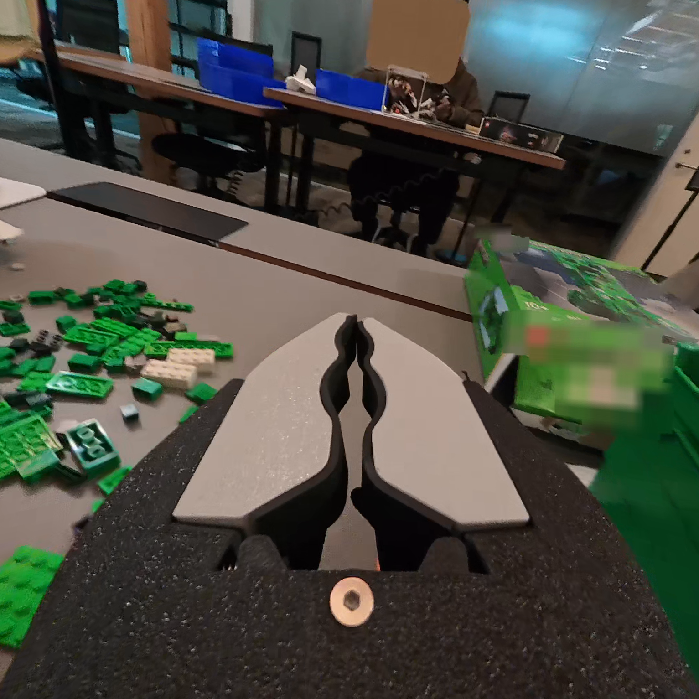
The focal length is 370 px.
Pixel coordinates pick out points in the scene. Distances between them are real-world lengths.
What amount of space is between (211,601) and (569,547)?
55mm

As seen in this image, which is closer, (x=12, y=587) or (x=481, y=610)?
(x=481, y=610)

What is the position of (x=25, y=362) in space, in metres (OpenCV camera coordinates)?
(-0.222, 0.009, 0.256)

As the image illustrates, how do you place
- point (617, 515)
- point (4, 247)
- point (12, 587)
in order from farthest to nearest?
1. point (4, 247)
2. point (617, 515)
3. point (12, 587)

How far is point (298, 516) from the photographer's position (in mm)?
67

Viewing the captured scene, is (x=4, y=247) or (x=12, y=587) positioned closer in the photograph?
(x=12, y=587)

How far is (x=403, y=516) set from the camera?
0.222ft

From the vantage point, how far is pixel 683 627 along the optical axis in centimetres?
14.4

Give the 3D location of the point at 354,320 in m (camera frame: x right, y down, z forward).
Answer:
(0.002, -0.010, 0.130)

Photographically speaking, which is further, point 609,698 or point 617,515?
point 617,515

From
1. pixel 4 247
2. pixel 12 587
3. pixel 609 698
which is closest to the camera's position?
pixel 609 698

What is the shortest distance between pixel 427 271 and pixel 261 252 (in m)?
0.237

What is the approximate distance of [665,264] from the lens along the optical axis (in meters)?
3.403

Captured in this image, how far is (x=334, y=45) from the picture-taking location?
3200 millimetres

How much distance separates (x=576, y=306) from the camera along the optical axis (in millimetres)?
329

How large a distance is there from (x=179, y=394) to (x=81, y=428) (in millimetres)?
61

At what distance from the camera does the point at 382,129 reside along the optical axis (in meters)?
1.517

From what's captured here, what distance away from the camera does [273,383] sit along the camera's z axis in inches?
3.68

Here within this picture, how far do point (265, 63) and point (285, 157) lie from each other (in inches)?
77.71

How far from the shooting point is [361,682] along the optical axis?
1.68 inches

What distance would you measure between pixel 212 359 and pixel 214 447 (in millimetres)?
221

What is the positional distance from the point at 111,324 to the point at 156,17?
2.951m

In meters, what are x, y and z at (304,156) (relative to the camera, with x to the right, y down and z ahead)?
(-0.228, -0.998, 1.898)
